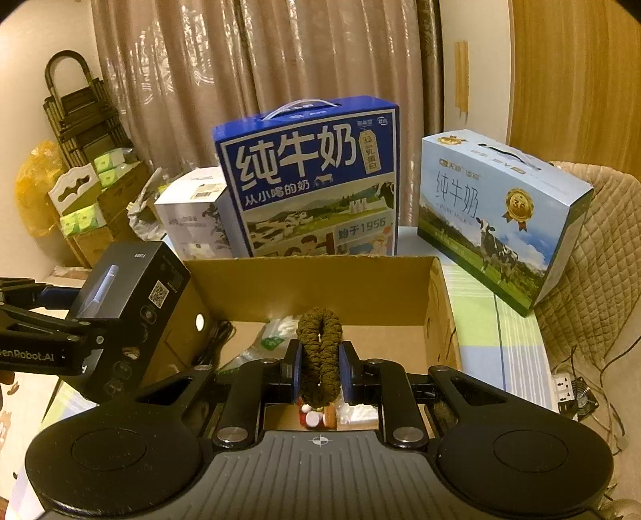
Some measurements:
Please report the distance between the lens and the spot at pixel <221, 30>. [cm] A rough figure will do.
approximately 99 cm
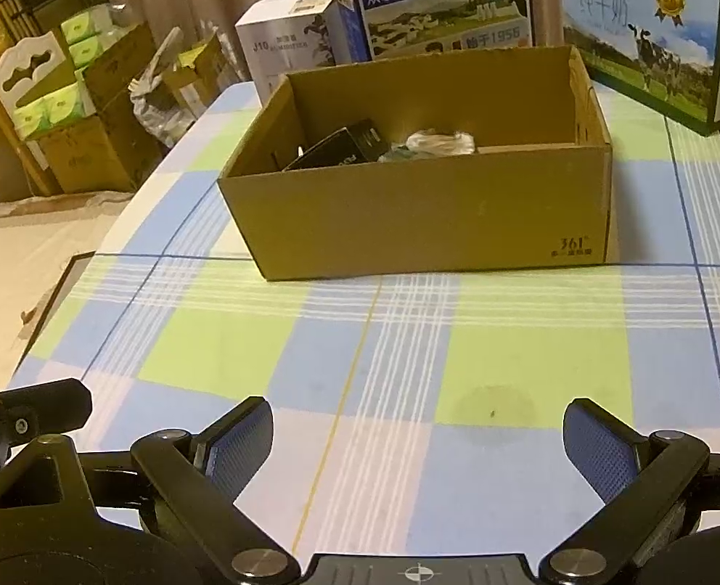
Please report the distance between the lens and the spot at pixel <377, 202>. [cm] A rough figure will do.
approximately 45 cm
